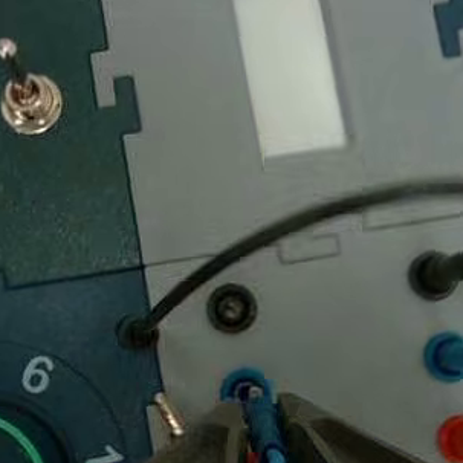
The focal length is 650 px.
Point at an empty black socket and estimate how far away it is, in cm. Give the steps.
Position in the image: (231, 307)
Opposite edges: (213, 327), (249, 291)
Span in pixels = √((249 − 213)² + (327 − 291)²) = 51 px
Actual span ≈ 1.4 cm
Depth = focal length × actual span / span in pixels = 650 × 1.4 / 51 = 17.8 cm
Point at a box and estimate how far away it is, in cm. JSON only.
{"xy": [346, 277], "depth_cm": 17.8}
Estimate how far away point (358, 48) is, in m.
0.183
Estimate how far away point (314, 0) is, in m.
0.184
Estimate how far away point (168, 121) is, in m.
0.180
